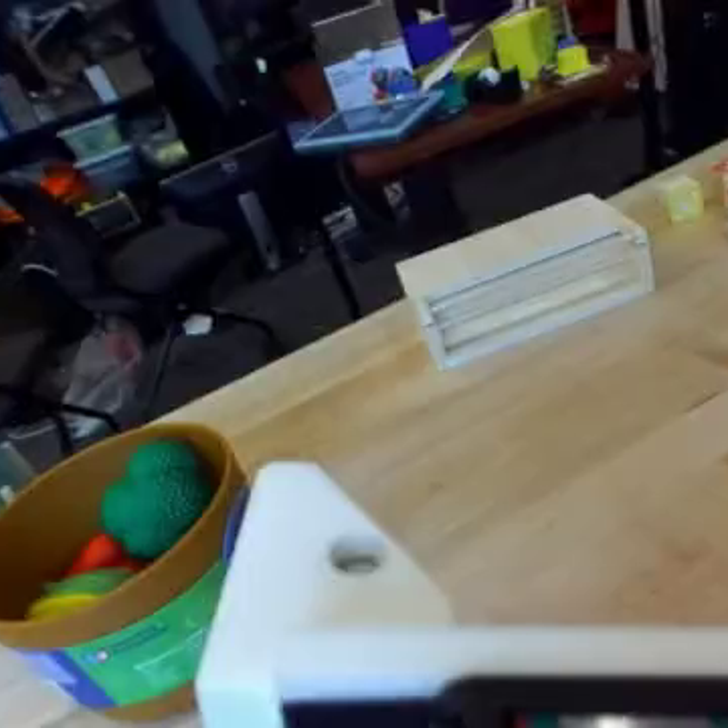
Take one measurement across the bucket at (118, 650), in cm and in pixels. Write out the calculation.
True size ≈ 14.0 cm
Edges: (66, 689), (126, 433)
Size in pixels = √((126 - 66)² + (689 - 433)²) = 263 px
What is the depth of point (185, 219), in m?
3.15
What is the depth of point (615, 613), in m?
0.36
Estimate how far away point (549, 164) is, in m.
3.35
